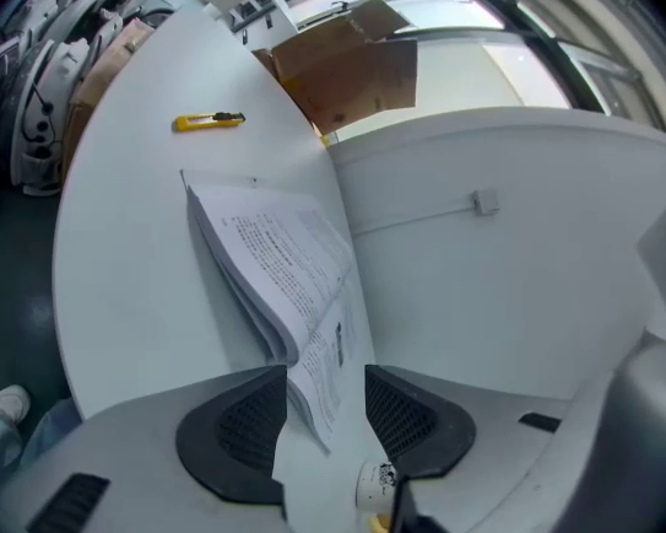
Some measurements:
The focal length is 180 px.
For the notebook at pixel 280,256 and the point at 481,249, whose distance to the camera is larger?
the point at 481,249
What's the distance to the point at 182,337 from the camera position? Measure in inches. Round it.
3 in
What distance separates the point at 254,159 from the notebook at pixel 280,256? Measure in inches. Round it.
5 in
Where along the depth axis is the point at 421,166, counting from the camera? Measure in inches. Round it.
23 in
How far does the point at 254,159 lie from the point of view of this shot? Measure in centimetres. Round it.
20 cm
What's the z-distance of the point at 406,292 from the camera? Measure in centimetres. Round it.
64 cm
